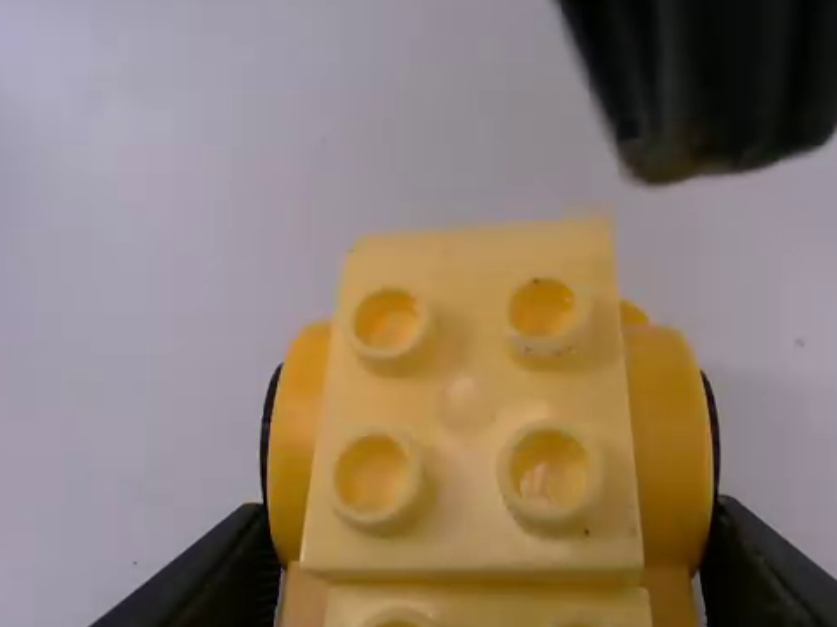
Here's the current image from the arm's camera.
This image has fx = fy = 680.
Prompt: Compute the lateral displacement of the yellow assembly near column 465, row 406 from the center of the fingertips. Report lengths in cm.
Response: 0.2 cm left.

